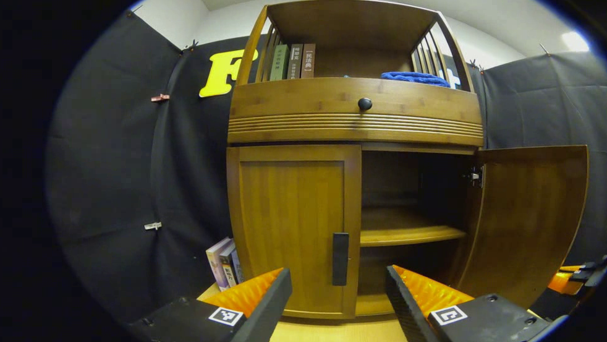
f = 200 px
The spot at x=424, y=312 has a depth from the camera of 0.061 metres.
From the camera's viewpoint, the closer of the spot at x=433, y=102 and the spot at x=257, y=60 is the spot at x=433, y=102.
The spot at x=279, y=98 lies at roughly 0.393 metres from the camera.
Comparing the spot at x=432, y=46 with the spot at x=308, y=247, the nearer to the camera is the spot at x=308, y=247.
The spot at x=384, y=110 lies at roughly 0.353 metres from the camera.
Going straight from the spot at x=432, y=46 to the spot at x=433, y=102 covers 0.478 metres.
The actual distance between the spot at x=279, y=98 and the spot at x=308, y=247 is close to 0.369 metres.
